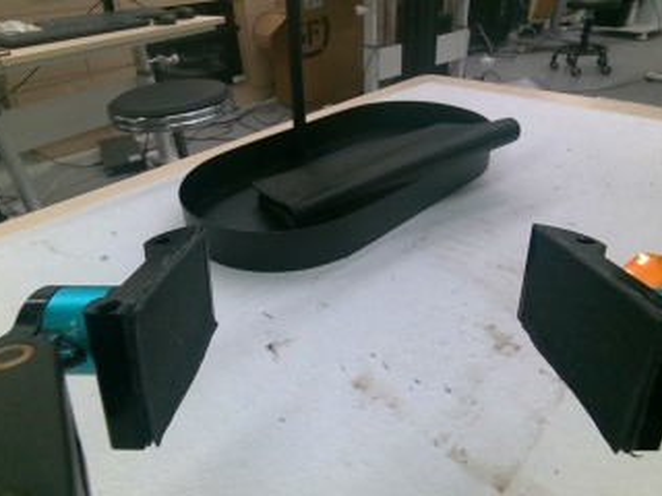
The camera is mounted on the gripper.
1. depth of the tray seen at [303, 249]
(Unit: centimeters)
27.6
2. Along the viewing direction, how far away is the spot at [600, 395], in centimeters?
8.1
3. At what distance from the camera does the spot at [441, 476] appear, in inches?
6.7
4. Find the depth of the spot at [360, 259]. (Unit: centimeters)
29.2
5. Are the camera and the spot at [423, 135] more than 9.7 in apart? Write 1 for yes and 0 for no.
1
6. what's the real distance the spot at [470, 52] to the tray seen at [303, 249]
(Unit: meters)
3.561
